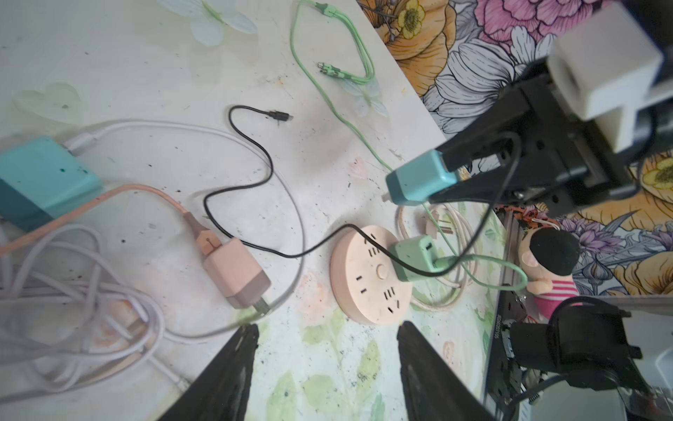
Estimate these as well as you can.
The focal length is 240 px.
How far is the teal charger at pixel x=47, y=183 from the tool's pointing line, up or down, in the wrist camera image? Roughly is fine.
Up 0.03 meters.
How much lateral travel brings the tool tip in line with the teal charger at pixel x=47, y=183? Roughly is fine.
Left 0.17 meters.
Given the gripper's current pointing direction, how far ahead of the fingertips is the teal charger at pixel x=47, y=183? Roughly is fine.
0.07 meters.
